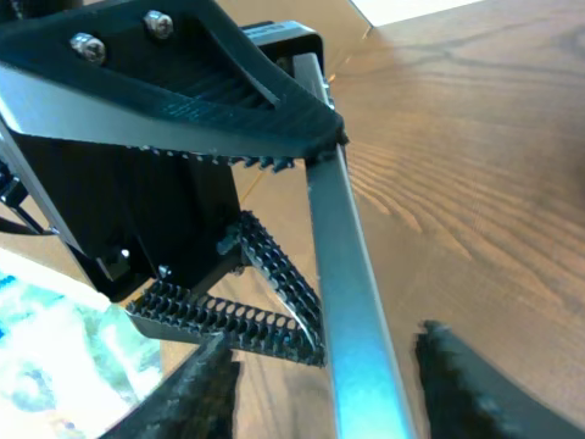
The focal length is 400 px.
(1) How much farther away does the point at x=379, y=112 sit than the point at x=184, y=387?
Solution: 54.1 cm
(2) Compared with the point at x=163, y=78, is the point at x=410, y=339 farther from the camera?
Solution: yes
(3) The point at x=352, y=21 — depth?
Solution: 81.6 cm
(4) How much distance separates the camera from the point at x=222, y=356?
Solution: 8.3 cm
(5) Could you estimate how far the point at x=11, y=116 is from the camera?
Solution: 8.9 cm
